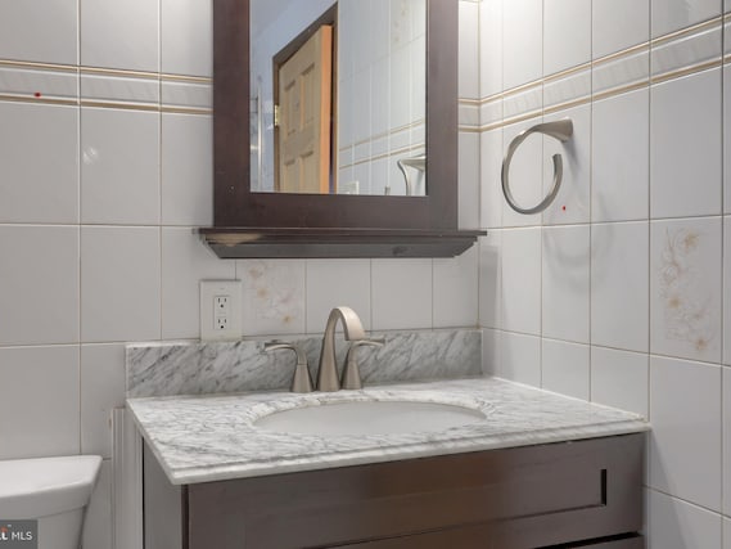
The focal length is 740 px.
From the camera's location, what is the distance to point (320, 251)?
1.67 meters

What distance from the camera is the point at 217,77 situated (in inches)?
62.3

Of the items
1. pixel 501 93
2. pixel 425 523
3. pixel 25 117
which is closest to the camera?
pixel 425 523

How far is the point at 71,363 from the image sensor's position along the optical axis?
4.98 ft

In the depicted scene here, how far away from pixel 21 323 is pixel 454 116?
1068mm

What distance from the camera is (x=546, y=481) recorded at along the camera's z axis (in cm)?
127

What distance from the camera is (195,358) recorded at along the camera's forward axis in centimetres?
159

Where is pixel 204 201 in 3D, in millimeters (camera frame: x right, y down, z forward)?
(-352, -160, 1613)

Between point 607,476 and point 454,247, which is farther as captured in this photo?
point 454,247

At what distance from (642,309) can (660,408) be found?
0.18 meters

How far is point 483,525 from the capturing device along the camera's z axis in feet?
4.01

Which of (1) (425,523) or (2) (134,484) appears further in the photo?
(2) (134,484)

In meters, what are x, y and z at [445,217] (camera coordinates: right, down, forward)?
(0.19, -0.14, 1.77)

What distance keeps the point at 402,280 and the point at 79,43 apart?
885mm

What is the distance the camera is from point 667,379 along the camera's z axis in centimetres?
130

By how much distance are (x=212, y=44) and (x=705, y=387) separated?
118cm

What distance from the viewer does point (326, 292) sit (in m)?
1.72

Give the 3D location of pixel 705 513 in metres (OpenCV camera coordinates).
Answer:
(0.56, 0.39, 1.22)

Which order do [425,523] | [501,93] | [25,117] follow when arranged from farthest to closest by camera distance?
[501,93] → [25,117] → [425,523]

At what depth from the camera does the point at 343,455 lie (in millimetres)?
1121

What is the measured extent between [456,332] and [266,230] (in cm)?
56

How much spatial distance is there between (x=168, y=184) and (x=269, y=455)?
725mm

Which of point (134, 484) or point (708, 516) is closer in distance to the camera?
point (708, 516)
